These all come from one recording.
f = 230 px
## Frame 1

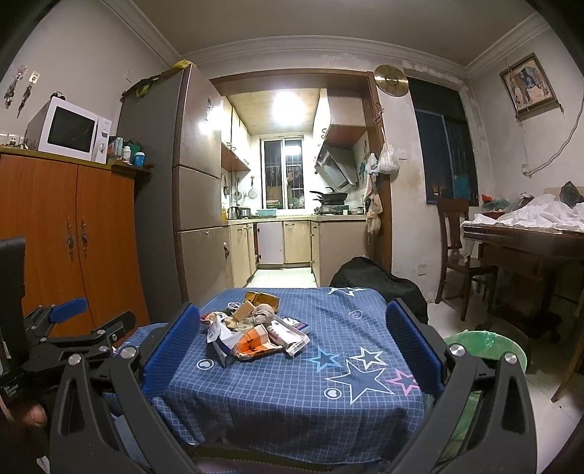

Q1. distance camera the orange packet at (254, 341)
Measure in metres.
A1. 0.44 metres

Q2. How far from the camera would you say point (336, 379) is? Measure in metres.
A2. 0.33 metres

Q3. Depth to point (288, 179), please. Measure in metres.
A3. 4.03 metres

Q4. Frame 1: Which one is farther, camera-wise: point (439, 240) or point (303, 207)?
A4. Point (303, 207)

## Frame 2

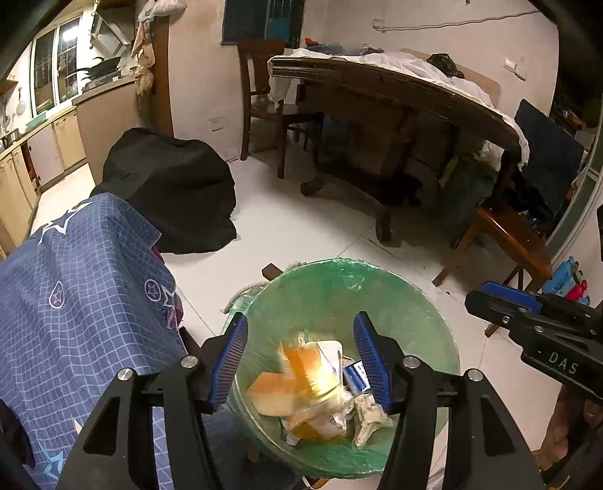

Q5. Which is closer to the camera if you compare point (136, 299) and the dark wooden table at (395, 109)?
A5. Point (136, 299)

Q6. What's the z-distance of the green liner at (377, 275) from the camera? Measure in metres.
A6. 0.29 metres

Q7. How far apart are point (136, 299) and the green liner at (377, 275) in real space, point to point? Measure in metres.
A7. 0.30 metres

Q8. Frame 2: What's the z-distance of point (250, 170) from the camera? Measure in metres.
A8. 1.48 metres

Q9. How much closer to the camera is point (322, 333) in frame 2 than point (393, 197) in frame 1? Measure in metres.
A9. 1.30 metres

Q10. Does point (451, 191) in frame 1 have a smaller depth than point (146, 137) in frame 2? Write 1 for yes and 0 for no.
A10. 0

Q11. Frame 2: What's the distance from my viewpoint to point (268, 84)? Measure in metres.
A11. 1.31 metres

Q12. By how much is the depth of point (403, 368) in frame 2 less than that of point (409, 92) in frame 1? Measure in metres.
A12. 1.50 metres

